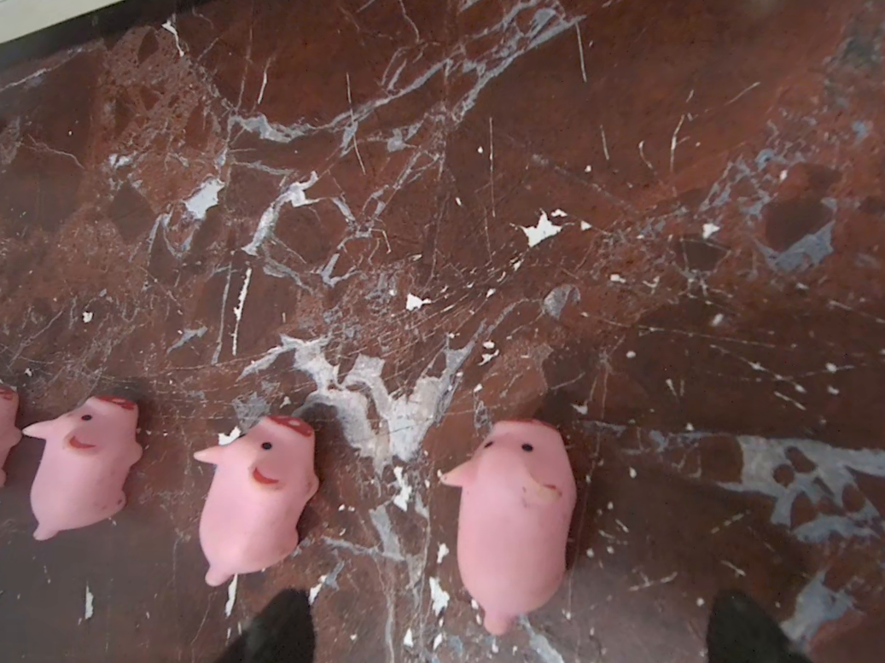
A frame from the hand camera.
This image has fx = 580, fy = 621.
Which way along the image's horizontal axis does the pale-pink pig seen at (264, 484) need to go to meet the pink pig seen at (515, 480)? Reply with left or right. right
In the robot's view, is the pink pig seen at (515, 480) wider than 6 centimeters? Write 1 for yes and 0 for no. 0
